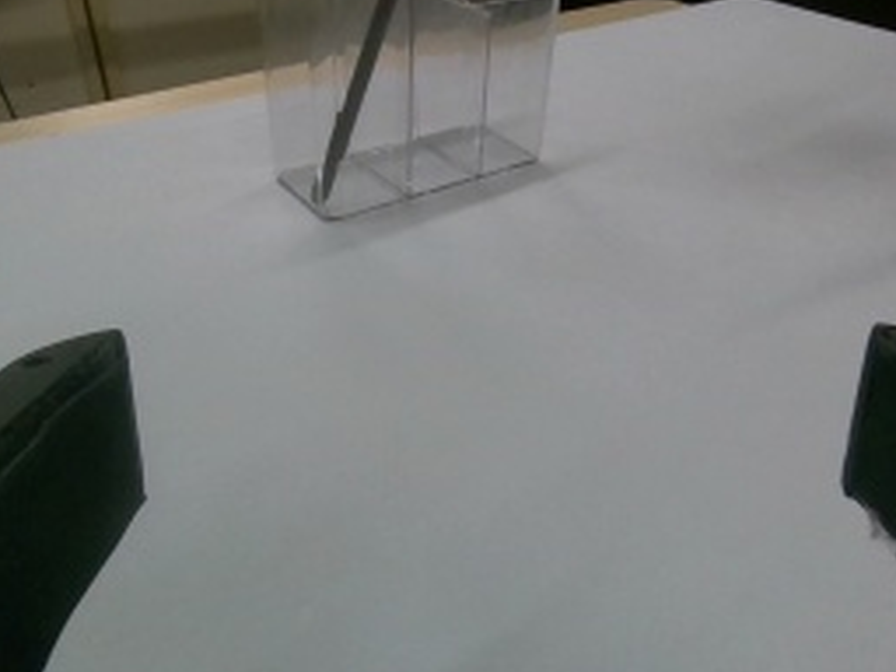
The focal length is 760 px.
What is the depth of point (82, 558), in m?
0.075
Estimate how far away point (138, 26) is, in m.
1.435
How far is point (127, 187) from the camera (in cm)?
36.5
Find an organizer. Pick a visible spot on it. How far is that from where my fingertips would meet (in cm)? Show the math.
Where the fingertips would meet: at (482, 358), depth ≈ 11.4 cm
Organizer: at (449, 127), depth ≈ 34.6 cm
Ahead = object depth - fingertip depth = 34.6 - 11.4 = 23.2 cm
Right of the fingertips ≈ 0.5 cm
Down from the fingertips ≈ -8.9 cm
Total distance = sqrt(ahead^2 + right^2 + down^2) = sqrt(23.2^2 + 0.5^2 + (-8.9)^2) = 24.9 cm
